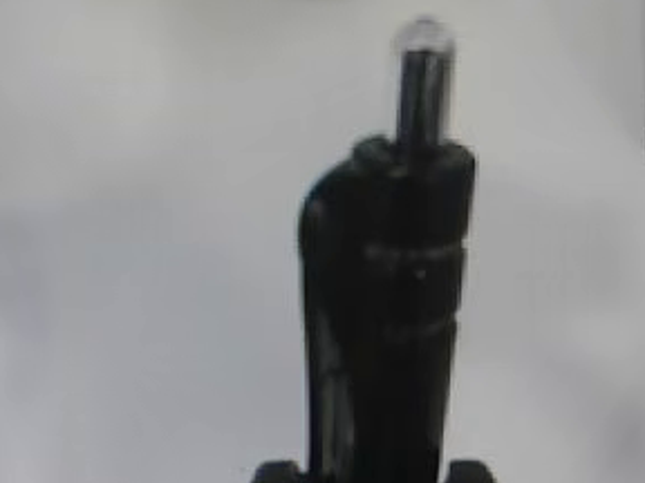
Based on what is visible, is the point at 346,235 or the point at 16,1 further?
the point at 16,1

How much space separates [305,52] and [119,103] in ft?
0.166

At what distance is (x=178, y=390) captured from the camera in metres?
0.267

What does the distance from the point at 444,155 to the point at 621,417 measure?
184mm

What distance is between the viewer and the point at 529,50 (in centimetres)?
29.5

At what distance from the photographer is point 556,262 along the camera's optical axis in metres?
0.277

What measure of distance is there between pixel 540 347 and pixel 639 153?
0.060 m

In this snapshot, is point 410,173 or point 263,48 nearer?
point 410,173

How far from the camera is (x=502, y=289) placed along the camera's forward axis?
0.275 meters

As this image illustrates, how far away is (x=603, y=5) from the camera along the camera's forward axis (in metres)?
0.299

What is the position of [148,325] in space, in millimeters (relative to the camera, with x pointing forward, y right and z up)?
(272, -43, -21)

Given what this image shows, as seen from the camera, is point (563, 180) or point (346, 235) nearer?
point (346, 235)

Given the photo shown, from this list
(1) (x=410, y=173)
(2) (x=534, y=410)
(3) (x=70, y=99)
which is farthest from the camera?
(3) (x=70, y=99)

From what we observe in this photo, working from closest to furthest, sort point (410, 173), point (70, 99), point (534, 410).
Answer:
1. point (410, 173)
2. point (534, 410)
3. point (70, 99)

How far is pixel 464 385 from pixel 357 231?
175 mm

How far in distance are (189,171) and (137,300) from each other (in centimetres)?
3.6

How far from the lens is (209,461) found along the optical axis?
0.262m

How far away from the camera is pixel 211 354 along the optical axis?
10.64 inches

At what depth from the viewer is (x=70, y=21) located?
29.7 cm

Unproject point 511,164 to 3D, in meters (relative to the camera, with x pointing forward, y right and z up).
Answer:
(0.285, 0.049, 0.020)

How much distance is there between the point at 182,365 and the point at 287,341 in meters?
0.026

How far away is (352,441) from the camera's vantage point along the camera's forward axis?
0.107 meters

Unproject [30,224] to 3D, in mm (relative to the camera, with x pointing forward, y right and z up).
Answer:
(280, -73, 4)
